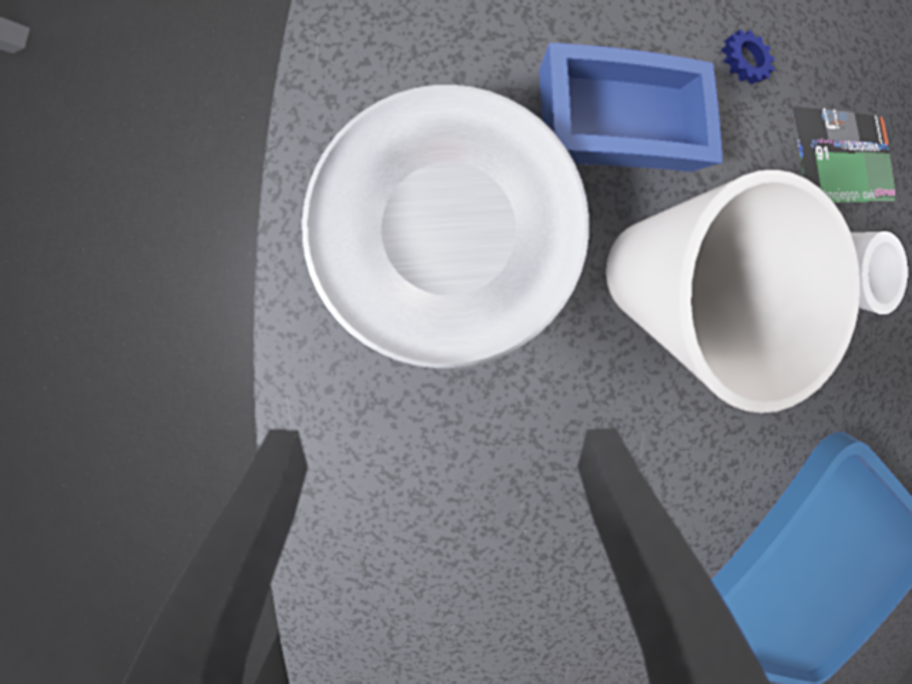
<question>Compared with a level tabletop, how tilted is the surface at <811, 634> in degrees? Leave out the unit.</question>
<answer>0</answer>
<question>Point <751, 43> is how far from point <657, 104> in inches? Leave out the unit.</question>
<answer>2.9</answer>
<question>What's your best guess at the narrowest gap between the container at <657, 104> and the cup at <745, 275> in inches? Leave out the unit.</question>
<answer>0.9</answer>
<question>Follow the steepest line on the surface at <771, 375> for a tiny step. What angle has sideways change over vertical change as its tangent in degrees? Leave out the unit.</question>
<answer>6</answer>
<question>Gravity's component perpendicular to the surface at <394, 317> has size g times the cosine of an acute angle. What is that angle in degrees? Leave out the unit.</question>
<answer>54</answer>
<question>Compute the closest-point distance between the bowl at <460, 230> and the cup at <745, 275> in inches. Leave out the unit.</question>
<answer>0.7</answer>
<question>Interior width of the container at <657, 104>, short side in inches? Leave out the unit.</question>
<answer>1.3</answer>
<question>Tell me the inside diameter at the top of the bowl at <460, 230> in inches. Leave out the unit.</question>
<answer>4.0</answer>
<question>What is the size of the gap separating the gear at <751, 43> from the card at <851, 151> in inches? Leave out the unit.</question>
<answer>0.9</answer>
